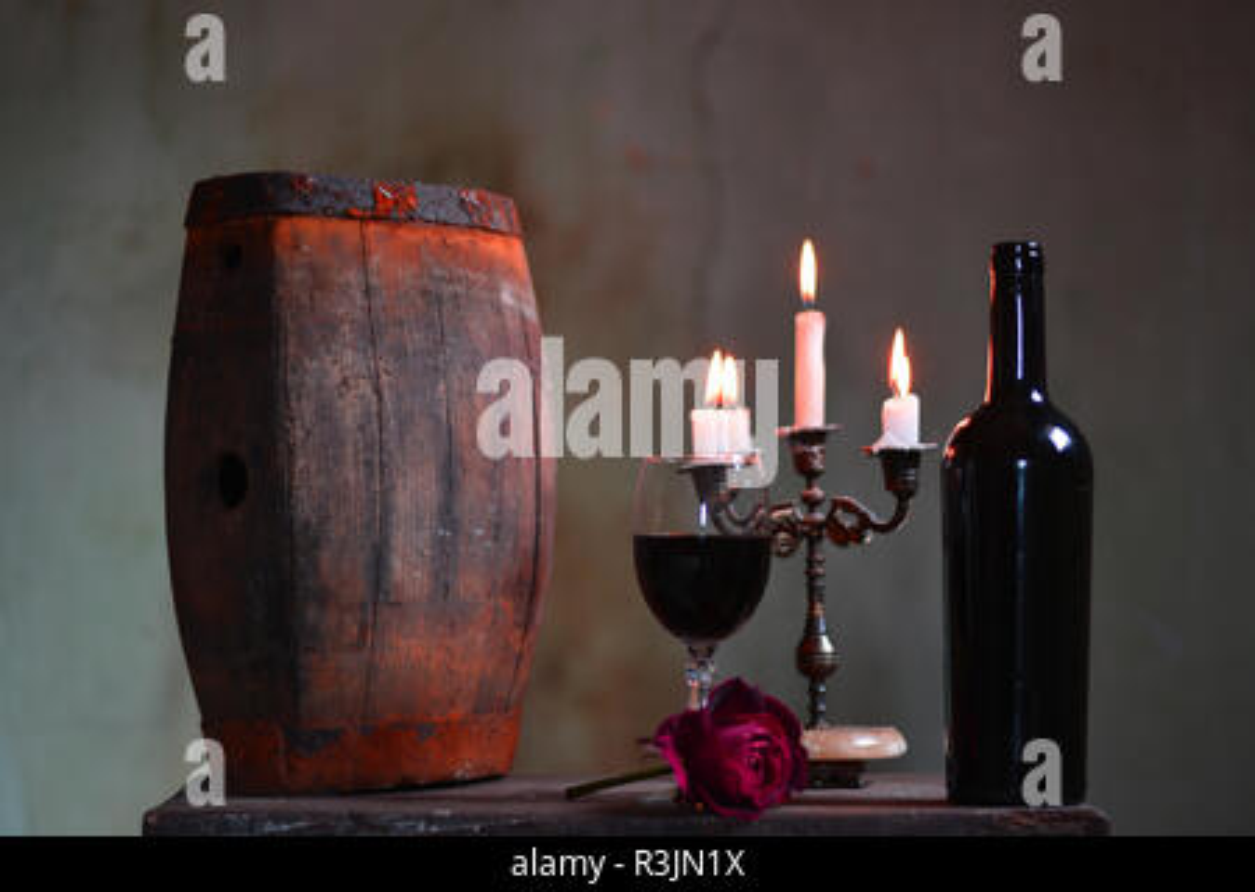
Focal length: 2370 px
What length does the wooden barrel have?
Approximately 0.33 m.

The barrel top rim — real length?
Looks like 0.18 m.

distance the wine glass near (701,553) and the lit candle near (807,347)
roughly 0.15 m

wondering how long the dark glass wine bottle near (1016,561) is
close to 0.30 m

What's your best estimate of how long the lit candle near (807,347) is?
Around 0.11 m, longest side.

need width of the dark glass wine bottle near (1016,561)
0.07 m wide.

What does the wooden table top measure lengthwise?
My estimate is 0.51 m.

